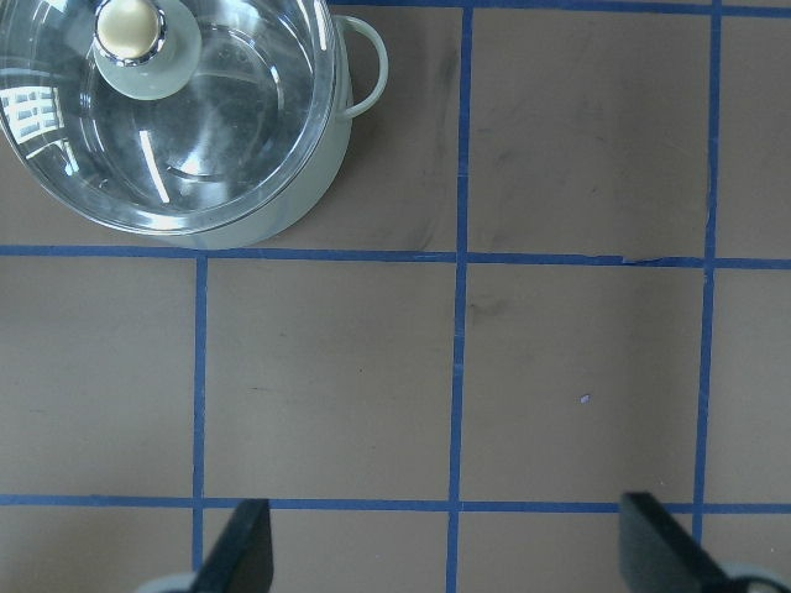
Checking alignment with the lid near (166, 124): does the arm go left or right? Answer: It's left for the lid near (166, 124).
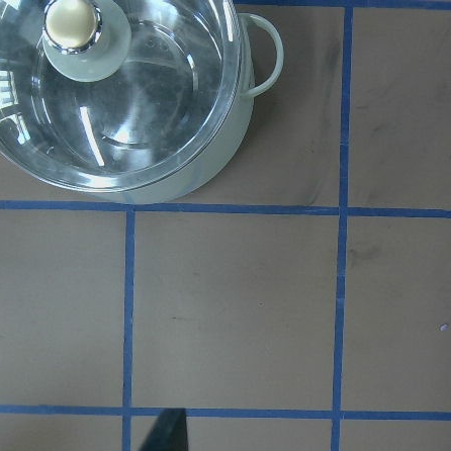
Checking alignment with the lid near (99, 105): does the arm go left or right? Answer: It's left for the lid near (99, 105).
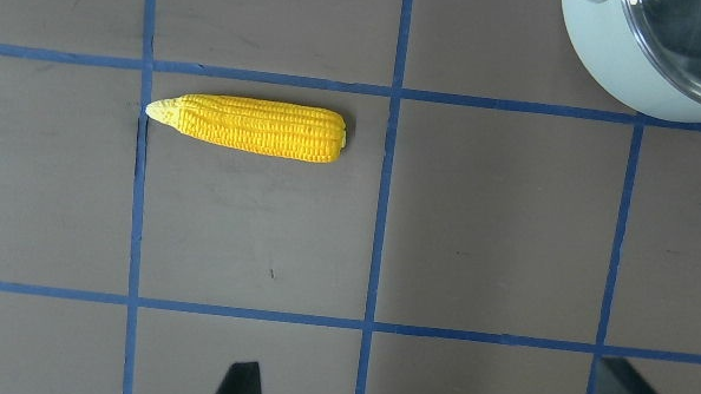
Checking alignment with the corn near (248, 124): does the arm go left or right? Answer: It's left for the corn near (248, 124).
